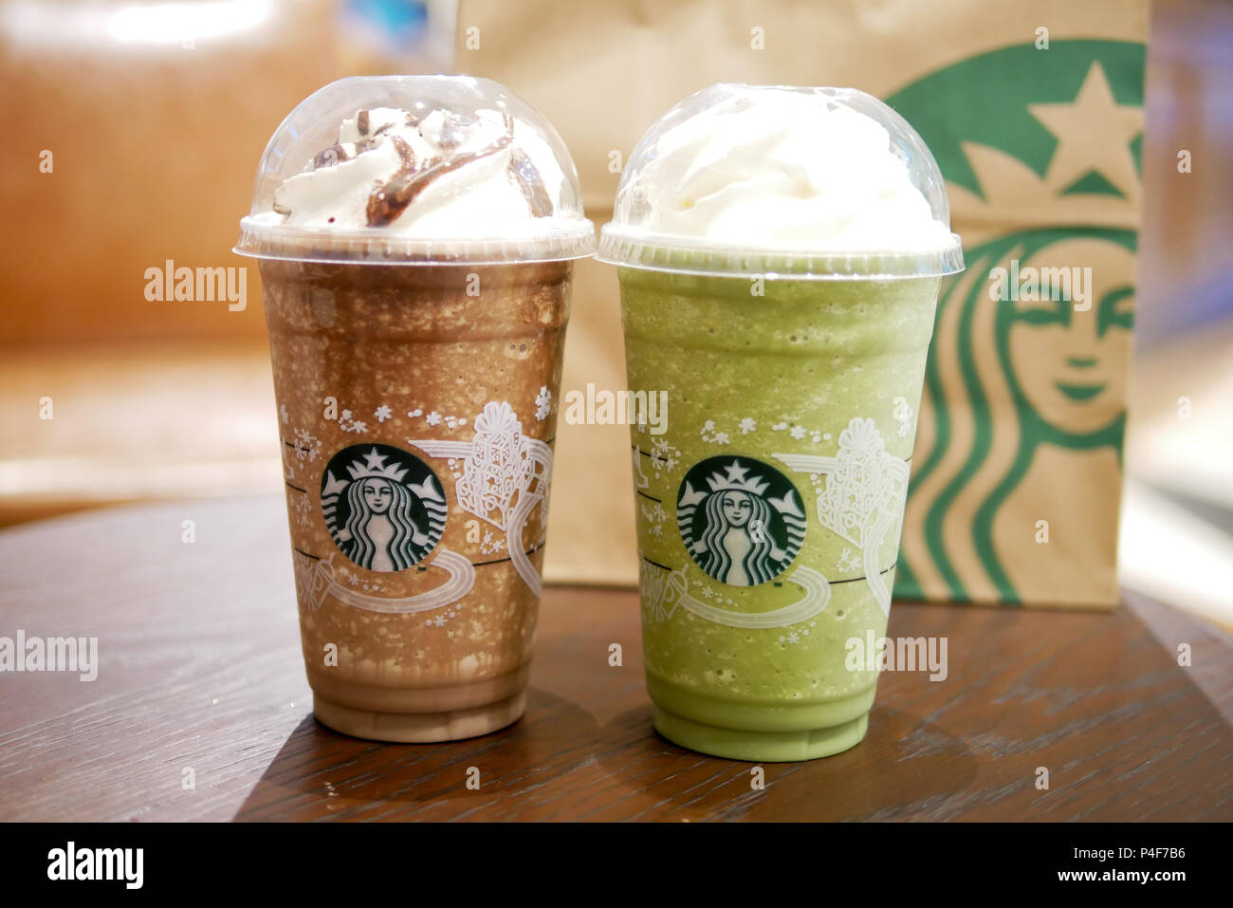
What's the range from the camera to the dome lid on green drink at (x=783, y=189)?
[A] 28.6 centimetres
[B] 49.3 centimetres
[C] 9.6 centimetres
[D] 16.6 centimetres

B

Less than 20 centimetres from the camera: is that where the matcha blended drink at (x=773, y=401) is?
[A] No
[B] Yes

A

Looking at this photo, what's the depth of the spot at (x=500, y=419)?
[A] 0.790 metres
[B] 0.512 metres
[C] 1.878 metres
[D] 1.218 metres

B

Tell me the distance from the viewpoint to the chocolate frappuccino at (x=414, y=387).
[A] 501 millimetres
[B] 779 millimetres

A

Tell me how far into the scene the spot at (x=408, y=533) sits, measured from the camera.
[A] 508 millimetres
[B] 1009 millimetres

A

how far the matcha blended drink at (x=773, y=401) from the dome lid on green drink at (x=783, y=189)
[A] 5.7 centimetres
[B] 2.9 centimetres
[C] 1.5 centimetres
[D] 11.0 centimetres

A

